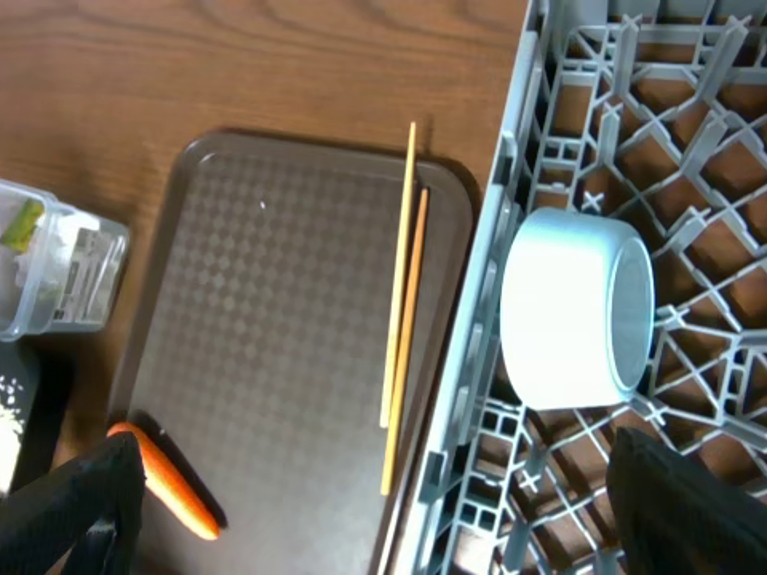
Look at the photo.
To move the carrot at (190,518) away from the middle of the image, do I slide it left or right? Answer in JSON. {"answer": "left"}
From the camera's view, which side of the carrot at (190,518) faces away from the chopstick at (422,210), left or right, so a sideways reach there won't hit the chopstick at (422,210)? Answer in JSON. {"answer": "left"}
In OpenGL-style texture coordinates with v = 0 at the bottom of the image, which has the greater v, the carrot at (190,518) or the chopstick at (422,210)? Answer in JSON. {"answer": "the chopstick"}
If this picture were rotated 90 degrees counterclockwise, which of the chopstick at (422,210) or the carrot at (190,518) would be further left? Answer in JSON. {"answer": "the chopstick"}
